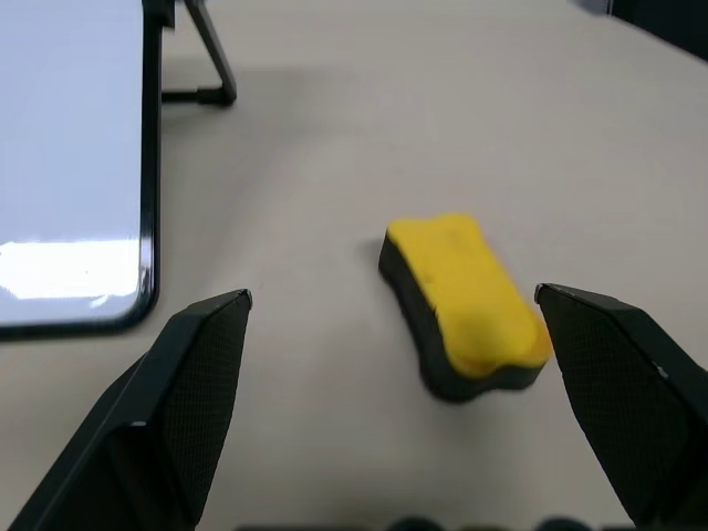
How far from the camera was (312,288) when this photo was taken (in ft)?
0.532

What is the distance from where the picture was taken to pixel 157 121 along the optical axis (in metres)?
0.155

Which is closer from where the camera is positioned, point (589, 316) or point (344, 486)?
point (589, 316)

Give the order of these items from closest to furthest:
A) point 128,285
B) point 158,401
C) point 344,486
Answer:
point 158,401
point 344,486
point 128,285

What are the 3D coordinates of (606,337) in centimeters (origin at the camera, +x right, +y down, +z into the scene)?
(4.5, 1.3, 7.5)

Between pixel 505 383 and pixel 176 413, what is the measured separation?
0.099m

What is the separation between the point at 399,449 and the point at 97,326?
10.1 centimetres

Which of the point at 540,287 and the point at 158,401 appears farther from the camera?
the point at 540,287

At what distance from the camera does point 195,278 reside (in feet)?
0.524

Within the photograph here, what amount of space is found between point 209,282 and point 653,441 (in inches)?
5.36

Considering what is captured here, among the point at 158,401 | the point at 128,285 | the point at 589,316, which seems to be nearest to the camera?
the point at 158,401

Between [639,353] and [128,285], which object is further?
[128,285]

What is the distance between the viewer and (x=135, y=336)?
14.2 centimetres

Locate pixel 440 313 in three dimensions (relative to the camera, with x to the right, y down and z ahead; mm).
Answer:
(28, 14, 131)

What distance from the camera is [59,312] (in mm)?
137

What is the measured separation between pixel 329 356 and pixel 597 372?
0.082 metres

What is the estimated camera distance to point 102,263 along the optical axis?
0.141 meters

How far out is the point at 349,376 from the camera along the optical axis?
0.449 ft

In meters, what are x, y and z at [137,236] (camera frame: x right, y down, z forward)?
(-0.071, -0.010, 0.145)

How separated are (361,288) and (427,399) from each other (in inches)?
1.94

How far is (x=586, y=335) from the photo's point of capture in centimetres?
8.3

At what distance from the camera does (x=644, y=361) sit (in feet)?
0.217

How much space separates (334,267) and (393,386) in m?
0.054
